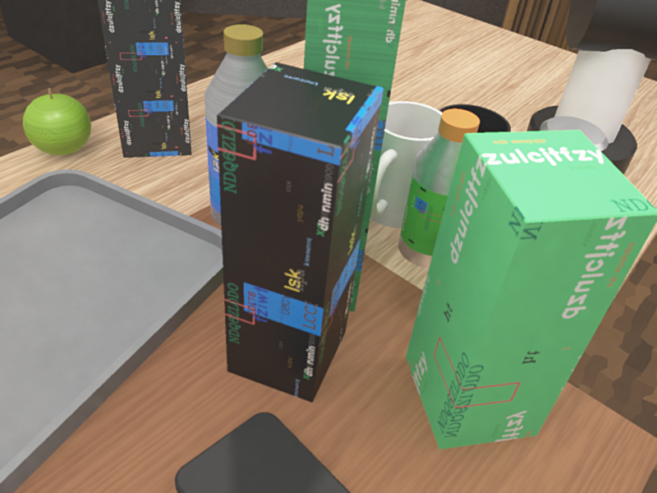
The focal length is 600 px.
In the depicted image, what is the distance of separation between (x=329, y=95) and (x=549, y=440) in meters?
0.278

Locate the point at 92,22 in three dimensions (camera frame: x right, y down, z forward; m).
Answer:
(-1.016, -0.963, 2.596)

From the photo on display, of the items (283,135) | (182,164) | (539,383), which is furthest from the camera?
(182,164)

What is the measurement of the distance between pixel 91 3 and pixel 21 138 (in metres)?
0.719

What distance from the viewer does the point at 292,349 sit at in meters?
0.392

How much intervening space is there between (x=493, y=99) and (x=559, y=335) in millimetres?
534

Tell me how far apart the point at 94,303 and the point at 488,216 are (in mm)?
314

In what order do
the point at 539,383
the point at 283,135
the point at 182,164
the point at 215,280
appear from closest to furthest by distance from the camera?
the point at 283,135
the point at 539,383
the point at 215,280
the point at 182,164

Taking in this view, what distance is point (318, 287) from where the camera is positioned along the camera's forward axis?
1.144 feet

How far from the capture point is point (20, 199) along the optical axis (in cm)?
54.7

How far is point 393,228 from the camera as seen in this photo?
0.579 m

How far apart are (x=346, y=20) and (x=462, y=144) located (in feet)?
0.311

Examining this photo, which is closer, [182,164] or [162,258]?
[162,258]

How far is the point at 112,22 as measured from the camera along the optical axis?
539 millimetres

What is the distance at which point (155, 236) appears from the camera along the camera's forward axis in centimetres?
53.5

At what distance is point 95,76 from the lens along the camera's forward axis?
263.8cm

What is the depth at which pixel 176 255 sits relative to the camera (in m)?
0.519

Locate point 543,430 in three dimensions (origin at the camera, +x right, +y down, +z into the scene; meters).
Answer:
(0.150, 0.128, 0.420)

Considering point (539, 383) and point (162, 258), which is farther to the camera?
point (162, 258)

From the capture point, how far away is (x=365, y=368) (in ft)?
1.470

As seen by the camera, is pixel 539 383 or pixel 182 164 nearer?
pixel 539 383

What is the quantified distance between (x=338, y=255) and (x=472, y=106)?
0.332 m

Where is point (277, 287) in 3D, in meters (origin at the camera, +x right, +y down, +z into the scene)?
(-0.031, 0.025, 0.361)
